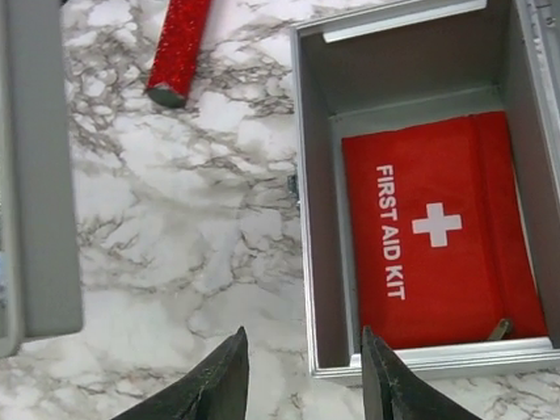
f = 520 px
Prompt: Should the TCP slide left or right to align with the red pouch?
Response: right

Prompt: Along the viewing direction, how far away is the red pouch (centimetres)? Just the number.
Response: 39.4

